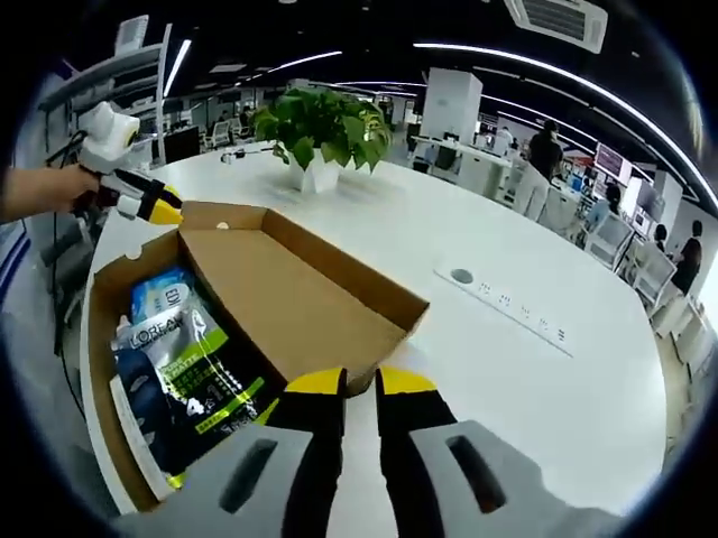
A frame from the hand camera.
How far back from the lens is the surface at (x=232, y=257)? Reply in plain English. The depth is 24.6 cm.
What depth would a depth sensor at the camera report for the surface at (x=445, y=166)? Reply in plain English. 416.0 cm.
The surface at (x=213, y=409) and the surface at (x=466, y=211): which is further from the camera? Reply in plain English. I'd go with the surface at (x=466, y=211).
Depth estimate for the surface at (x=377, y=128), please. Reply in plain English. That's 53.5 cm.
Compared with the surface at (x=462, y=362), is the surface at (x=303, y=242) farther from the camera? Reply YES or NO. YES.
